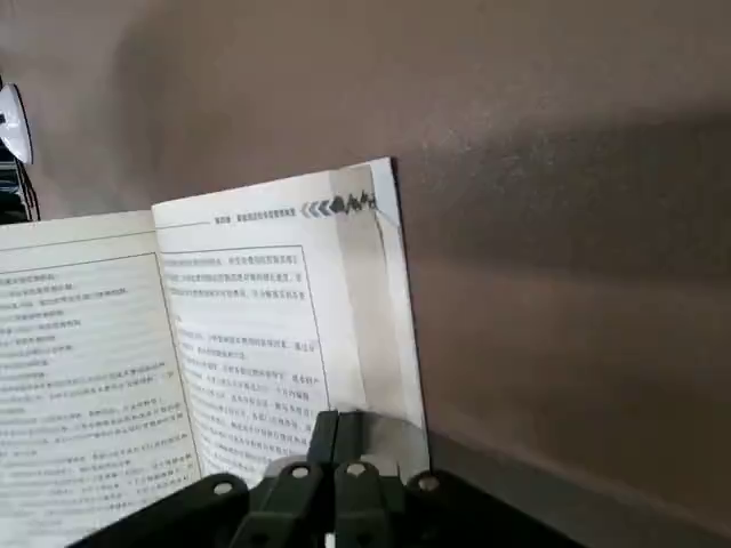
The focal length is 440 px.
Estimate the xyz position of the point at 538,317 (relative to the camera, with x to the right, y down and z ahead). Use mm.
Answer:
(40, 10, 103)

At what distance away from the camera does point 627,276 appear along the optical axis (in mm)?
86

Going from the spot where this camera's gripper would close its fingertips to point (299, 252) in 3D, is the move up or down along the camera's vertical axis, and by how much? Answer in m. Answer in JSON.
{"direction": "up", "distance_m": 0.063}

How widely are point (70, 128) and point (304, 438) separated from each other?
48.5 cm

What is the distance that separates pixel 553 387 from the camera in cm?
10.4

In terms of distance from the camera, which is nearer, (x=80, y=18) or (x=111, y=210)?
(x=80, y=18)

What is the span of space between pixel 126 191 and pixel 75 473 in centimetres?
22.3

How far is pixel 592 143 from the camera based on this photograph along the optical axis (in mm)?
86

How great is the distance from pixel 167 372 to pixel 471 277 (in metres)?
0.181

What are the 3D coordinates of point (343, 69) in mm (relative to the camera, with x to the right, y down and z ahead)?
(-7, -64, 136)

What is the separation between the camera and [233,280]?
7.27 inches

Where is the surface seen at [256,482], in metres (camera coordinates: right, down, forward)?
(-0.051, 0.095, 0.201)

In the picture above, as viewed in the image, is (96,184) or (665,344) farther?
(96,184)

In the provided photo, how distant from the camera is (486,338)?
115 mm

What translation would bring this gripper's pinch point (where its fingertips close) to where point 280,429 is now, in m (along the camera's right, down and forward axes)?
(-0.028, 0.010, 0.029)

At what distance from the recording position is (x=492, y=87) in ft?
0.328

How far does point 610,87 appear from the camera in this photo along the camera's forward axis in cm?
8.2

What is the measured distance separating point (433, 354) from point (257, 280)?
0.261 ft

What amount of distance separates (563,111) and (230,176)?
0.159 m

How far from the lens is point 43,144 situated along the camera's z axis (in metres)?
0.661

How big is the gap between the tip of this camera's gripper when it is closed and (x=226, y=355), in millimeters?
71

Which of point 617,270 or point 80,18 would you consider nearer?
point 617,270

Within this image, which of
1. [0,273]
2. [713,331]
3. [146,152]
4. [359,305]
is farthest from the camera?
[146,152]

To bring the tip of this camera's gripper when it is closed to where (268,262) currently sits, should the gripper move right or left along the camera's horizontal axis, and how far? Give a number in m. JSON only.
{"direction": "left", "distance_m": 0.029}

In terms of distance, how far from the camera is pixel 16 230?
20.2 cm

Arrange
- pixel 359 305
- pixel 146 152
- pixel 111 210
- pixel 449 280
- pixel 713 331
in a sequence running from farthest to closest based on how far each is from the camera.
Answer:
pixel 111 210 > pixel 146 152 > pixel 359 305 > pixel 449 280 > pixel 713 331

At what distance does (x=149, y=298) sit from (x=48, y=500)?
10.9 centimetres
